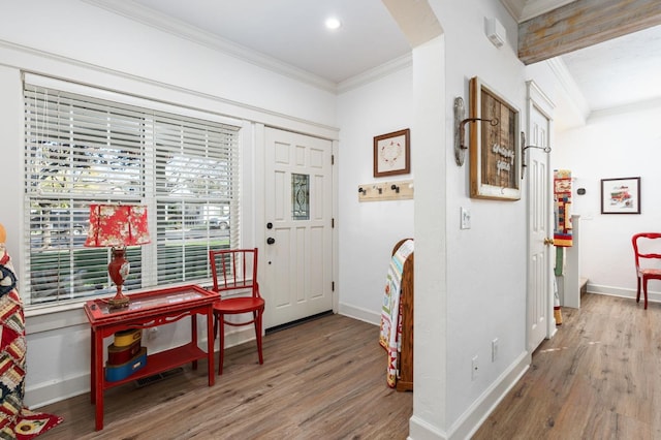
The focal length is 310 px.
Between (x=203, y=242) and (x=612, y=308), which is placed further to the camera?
(x=612, y=308)

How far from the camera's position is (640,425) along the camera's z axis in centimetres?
178

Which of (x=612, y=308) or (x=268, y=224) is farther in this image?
(x=612, y=308)

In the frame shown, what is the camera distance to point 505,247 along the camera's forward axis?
6.88ft

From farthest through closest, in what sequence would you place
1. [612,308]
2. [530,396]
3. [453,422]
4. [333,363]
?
[612,308], [333,363], [530,396], [453,422]

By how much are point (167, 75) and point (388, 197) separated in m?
2.25

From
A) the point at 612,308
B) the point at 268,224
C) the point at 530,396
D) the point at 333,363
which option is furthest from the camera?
the point at 612,308

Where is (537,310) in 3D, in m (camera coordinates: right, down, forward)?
(1.84, 0.80, 2.76)

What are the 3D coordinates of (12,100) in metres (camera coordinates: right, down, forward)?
(-1.92, -0.72, 1.87)

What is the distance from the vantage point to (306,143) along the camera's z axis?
3465 mm

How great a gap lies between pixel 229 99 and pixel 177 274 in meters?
1.61

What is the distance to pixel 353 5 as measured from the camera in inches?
89.7

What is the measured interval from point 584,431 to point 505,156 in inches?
64.8

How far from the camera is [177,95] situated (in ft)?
8.26

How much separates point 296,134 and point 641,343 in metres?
3.89

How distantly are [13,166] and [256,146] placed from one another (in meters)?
1.71

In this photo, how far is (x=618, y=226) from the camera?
14.7 ft

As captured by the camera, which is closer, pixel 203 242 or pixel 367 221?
pixel 203 242

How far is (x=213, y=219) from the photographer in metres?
2.81

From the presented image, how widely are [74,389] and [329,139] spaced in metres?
3.15

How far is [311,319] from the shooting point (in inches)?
139

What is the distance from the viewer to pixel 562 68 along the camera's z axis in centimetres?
315

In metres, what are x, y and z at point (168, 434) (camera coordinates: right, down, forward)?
(-0.89, 1.18, 1.71)
